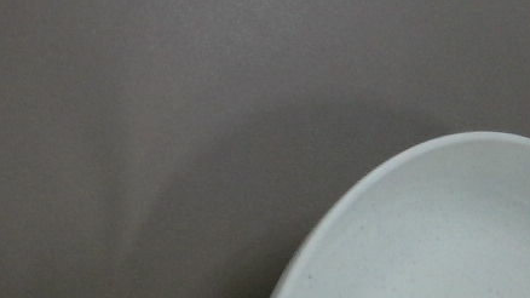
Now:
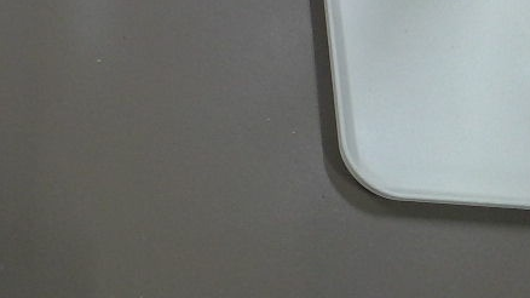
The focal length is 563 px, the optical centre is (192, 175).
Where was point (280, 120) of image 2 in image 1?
out of view
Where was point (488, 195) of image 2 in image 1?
out of view
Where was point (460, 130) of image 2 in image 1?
out of view
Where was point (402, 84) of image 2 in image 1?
out of view
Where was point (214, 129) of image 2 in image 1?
out of view
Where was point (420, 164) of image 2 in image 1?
out of view
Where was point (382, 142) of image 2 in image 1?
out of view
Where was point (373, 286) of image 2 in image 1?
out of view
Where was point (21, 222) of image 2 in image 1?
out of view
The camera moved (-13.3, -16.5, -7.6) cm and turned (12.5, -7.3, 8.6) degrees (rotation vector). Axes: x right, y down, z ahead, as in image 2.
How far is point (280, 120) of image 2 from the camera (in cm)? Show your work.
Same point in image 1: out of view, so can't triangulate
Depth ≈ 35.1 cm
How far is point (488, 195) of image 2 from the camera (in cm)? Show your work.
Same point in image 1: out of view, so can't triangulate
Depth ≈ 35.1 cm
